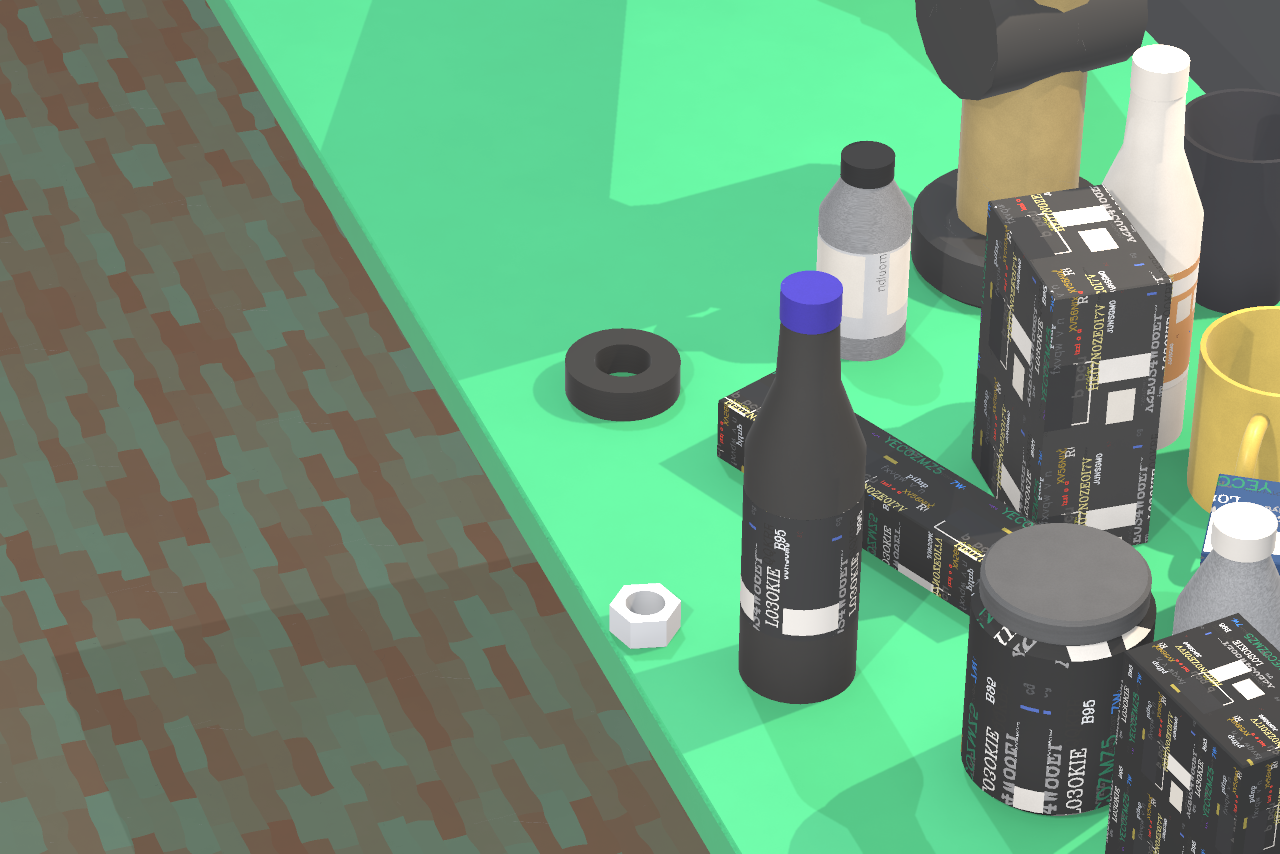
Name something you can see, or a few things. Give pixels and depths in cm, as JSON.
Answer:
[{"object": "mug", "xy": [1236, 402], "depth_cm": 221.8}]

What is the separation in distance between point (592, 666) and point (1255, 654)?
5.332 feet

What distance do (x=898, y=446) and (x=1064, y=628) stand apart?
277 millimetres

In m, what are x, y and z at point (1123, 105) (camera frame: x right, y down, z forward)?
(0.299, -0.199, 2.618)

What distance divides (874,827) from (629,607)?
0.661 feet

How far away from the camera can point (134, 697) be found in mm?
3453

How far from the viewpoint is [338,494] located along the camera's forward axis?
368.7 cm

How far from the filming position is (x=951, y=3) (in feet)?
7.719

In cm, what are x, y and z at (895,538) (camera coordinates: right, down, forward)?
(13.4, 5.8, 221.3)

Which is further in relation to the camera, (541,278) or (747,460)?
(541,278)

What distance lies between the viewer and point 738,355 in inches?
94.02

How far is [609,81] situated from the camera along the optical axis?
263.7 centimetres

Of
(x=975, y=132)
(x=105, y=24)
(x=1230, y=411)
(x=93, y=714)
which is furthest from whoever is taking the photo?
(x=105, y=24)

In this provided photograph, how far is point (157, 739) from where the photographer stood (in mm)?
3410

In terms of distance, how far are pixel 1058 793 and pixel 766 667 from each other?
16.9cm

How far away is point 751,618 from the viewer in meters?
2.116

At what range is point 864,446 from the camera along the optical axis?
6.797 feet

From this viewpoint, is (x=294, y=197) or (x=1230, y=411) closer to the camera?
(x=1230, y=411)
